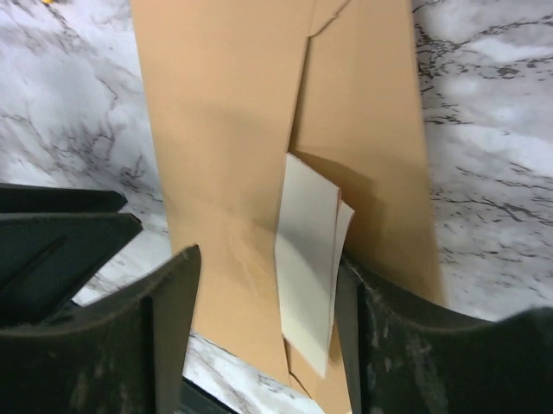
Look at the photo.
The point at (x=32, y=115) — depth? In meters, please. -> Estimated at 0.244 m.
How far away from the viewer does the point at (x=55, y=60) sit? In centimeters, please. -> 20.3 cm.
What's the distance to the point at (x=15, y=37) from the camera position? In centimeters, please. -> That's 21.2 cm.
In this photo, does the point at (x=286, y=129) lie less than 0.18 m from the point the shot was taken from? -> Yes
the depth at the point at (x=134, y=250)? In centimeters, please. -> 25.6 cm.
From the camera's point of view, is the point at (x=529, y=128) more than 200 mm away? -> No
